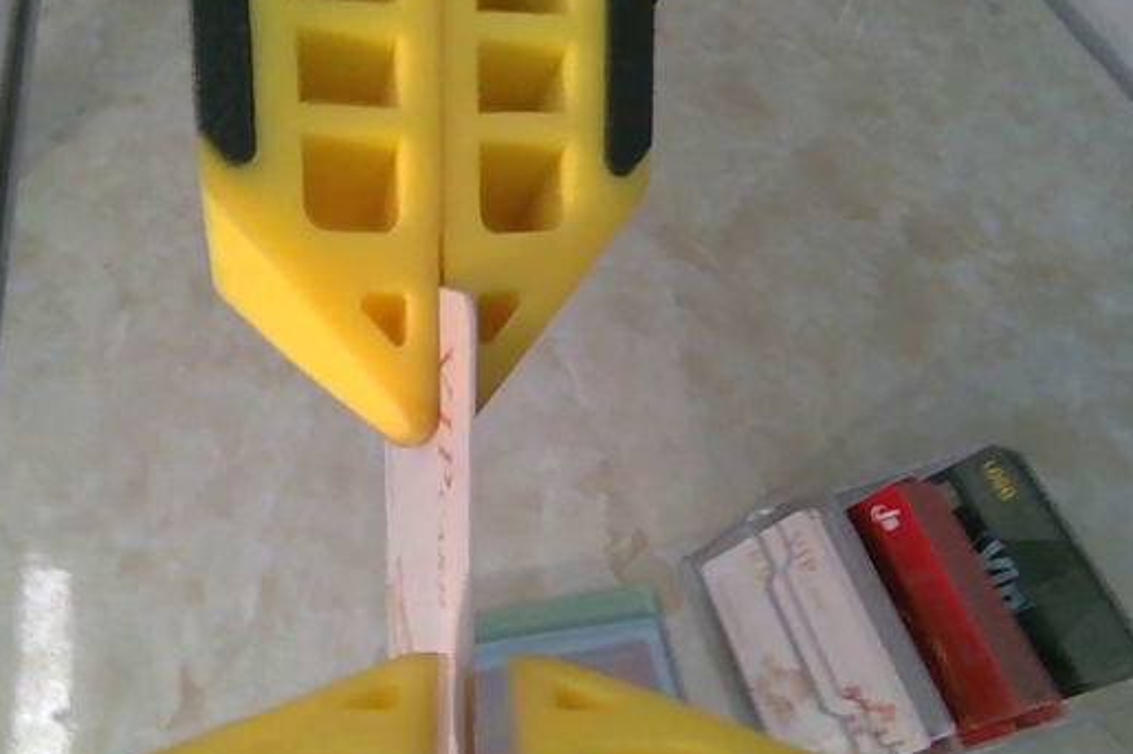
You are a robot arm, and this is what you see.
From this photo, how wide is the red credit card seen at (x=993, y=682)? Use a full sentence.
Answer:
The breadth of the red credit card seen at (x=993, y=682) is about 3.2 cm.
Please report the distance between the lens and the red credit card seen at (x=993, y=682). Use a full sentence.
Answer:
Measured from the camera, the red credit card seen at (x=993, y=682) is 29.1 cm away.
